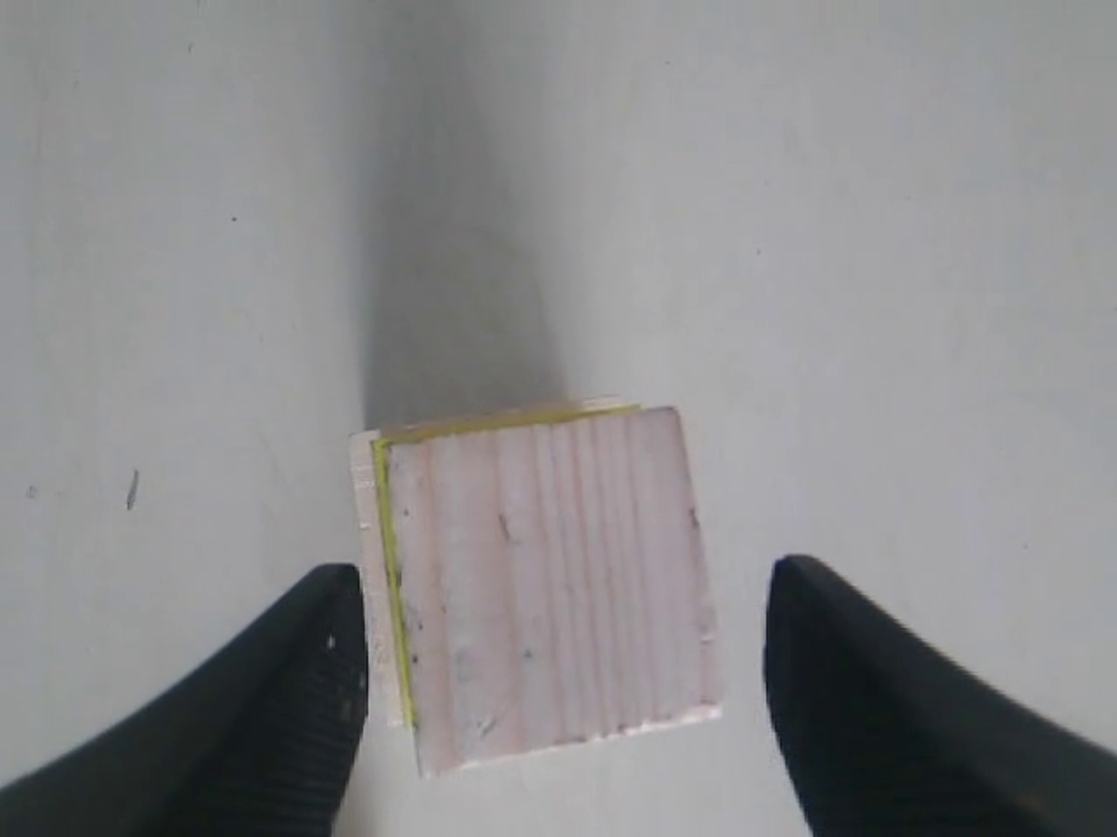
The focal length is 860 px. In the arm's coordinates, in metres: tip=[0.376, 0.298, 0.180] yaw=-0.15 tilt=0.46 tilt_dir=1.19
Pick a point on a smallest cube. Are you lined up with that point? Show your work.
Smallest cube: at (541, 609)
Where the gripper would land: (554, 610)
Offset right in the image ≈ -0.002 m
Offset up in the image ≈ 0.001 m
Image right, in the arm's axes = (cos(yaw), sin(yaw)) = (cos(-0.15), sin(-0.15)) = (0.989, -0.149)
Image up, in the arm's axes = (-sin(yaw), cos(yaw)) = (0.149, 0.989)
Move = offset right × image right + offset up × image up = -0.002 × (0.989, -0.149) + 0.001 × (0.149, 0.989) = (-0.002, 0.001) m
New position = tip + move = (0.376, 0.298) + (-0.002, 0.001) = (0.374, 0.299) m
Distance to move = √((-0.002)² + 0.001²) = 0.002 m
Lined up (within 0.02 m)? 0.002 < 0.02, so yes
